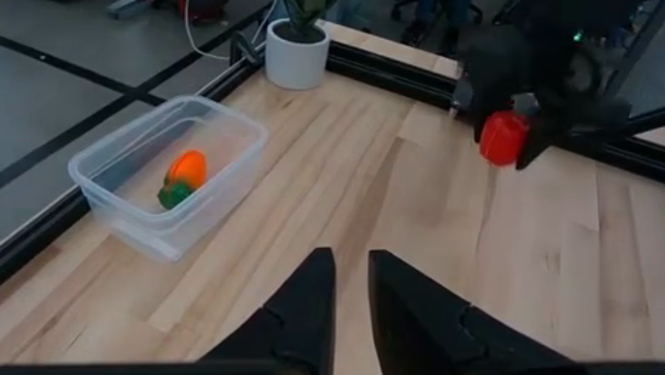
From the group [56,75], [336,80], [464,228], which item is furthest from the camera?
[56,75]

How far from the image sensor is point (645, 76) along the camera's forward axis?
3.057m

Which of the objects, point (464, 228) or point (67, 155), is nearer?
point (464, 228)

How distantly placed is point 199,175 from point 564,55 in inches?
14.43

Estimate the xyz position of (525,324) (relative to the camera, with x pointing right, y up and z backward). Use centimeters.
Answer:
(19.0, -13.5, -46.2)

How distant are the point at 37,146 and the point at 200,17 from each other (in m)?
1.481

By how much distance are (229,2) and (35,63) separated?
137.9 centimetres

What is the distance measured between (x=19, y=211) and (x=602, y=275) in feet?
5.620

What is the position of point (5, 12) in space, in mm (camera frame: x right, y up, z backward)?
(-1910, 1022, -2607)

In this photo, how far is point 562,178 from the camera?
657 mm

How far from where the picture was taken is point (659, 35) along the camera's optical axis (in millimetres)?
3692

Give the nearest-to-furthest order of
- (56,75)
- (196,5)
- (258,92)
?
(258,92) < (56,75) < (196,5)

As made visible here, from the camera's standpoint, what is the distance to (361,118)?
691 millimetres

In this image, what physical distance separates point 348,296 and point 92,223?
0.272 metres

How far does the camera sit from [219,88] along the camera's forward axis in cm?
67.0

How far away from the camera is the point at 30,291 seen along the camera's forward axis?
0.397 metres

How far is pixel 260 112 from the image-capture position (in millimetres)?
661

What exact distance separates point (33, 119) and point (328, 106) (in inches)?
69.99

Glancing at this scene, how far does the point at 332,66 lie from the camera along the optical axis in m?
0.782

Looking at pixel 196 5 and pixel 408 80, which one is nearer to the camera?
pixel 408 80

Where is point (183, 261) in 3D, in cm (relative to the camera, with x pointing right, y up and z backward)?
(-14.7, -7.3, -45.0)

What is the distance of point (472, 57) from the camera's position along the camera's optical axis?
0.484 m

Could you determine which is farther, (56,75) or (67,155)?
(56,75)
